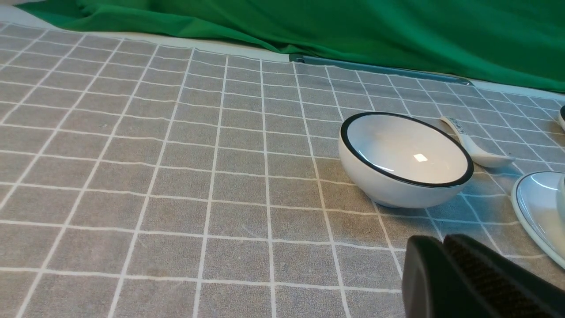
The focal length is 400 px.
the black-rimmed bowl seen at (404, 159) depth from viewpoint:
37.6 cm
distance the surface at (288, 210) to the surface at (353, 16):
39.2 cm
